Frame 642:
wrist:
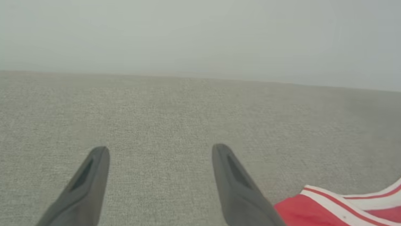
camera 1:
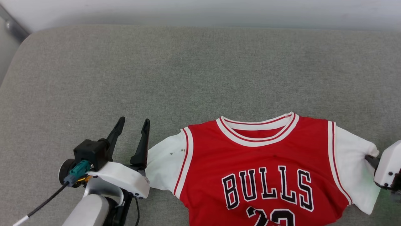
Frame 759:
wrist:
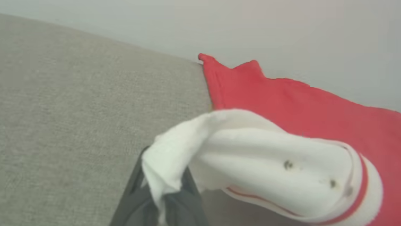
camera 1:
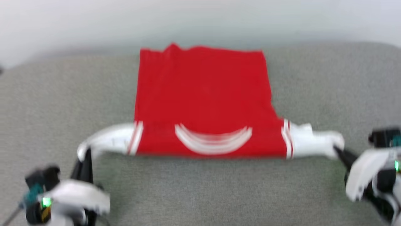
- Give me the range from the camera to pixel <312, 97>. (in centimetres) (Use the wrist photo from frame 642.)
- 41.8 centimetres from the camera.
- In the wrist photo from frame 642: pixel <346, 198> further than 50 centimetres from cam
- nope
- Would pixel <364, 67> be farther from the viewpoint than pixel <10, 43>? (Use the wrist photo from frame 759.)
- yep
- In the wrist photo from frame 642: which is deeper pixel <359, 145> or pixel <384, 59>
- Pixel <384, 59>, by depth.
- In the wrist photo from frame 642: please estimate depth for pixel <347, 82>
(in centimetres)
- It's about 70.6 centimetres away.
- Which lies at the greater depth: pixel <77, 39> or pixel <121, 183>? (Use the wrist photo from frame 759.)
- Farther: pixel <77, 39>
